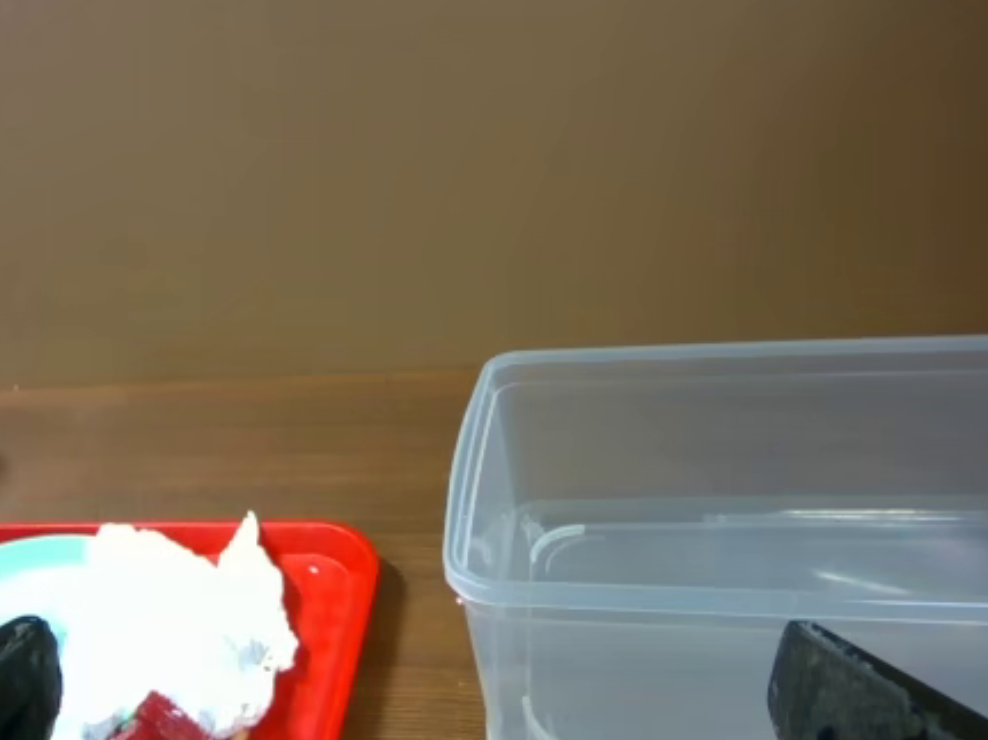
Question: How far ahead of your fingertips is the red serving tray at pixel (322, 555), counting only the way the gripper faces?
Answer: 10.3 inches

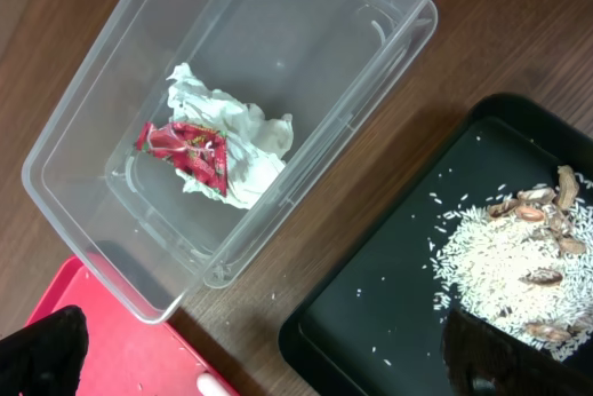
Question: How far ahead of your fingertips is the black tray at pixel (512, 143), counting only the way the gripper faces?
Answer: 8.1 inches

